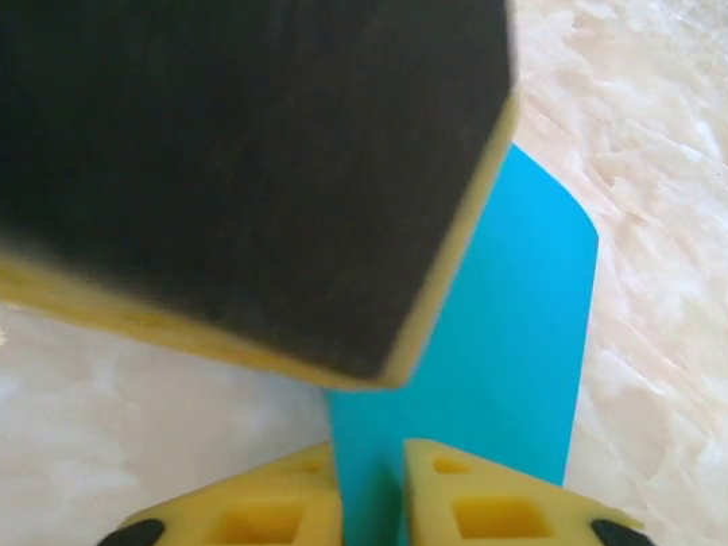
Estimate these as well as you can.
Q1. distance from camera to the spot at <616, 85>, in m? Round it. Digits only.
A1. 0.24

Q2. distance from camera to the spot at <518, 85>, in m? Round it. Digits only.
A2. 0.22

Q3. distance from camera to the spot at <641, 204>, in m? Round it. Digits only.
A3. 0.20

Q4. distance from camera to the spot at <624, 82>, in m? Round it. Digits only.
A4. 0.24

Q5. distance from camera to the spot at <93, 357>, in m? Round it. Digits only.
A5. 0.12

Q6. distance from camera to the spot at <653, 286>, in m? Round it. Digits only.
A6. 0.18

